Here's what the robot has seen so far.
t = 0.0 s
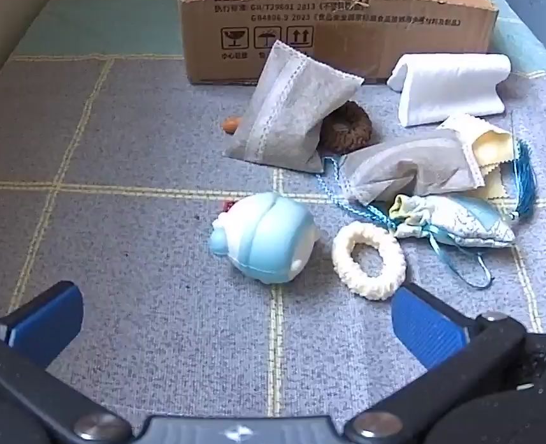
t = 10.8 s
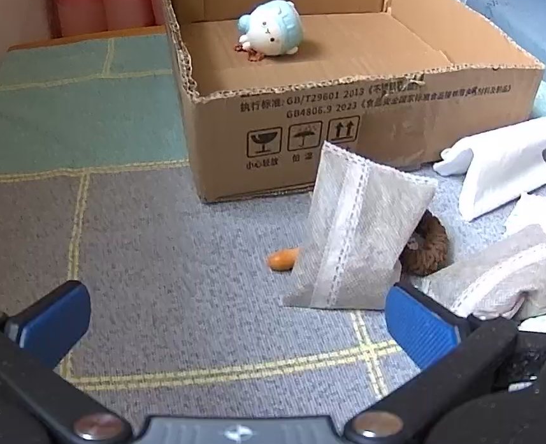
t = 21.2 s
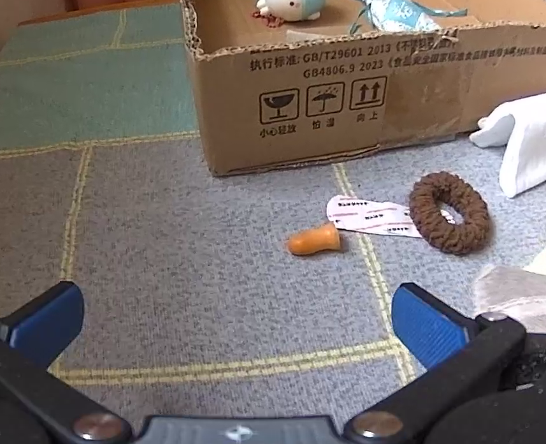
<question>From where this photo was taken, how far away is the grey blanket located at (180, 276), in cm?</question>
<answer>21 centimeters.</answer>
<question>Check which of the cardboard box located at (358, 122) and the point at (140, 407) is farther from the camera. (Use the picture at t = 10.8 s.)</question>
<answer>The cardboard box located at (358, 122).</answer>
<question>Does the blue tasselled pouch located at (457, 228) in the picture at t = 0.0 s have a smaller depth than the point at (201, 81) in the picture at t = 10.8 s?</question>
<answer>Yes.</answer>
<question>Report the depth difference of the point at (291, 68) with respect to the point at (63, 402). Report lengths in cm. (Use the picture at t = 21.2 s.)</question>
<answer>14 centimeters.</answer>
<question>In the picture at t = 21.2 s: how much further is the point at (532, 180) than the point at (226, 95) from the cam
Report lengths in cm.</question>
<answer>3 centimeters.</answer>
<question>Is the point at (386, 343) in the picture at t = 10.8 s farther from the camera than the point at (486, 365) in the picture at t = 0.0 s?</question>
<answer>Yes.</answer>
